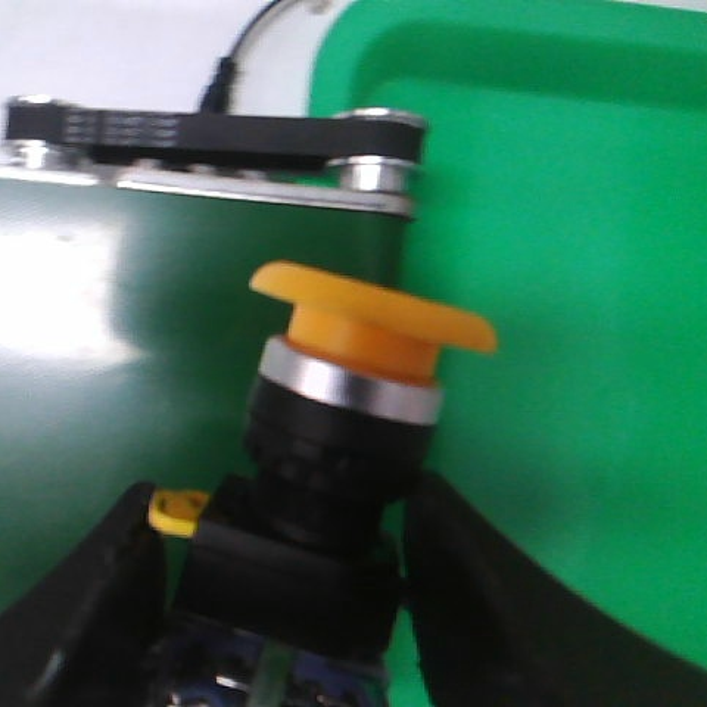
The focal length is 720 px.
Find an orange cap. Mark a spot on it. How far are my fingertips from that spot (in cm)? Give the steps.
Where the fingertips would meet: at (295, 535), depth ≈ 11.7 cm
Orange cap: at (385, 332), depth ≈ 10.8 cm
Forward = object depth − fingertip depth = 10.8 − 11.7 = -0.9 cm
Right of the fingertips ≈ 1.3 cm
Down from the fingertips ≈ -3.3 cm
Straight-line distance = √(forward² + right² + down²) = √((-0.9)² + 1.3² + (-3.3)²) = 3.7 cm
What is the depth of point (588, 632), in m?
0.074
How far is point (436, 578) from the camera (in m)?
0.083
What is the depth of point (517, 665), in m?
0.067
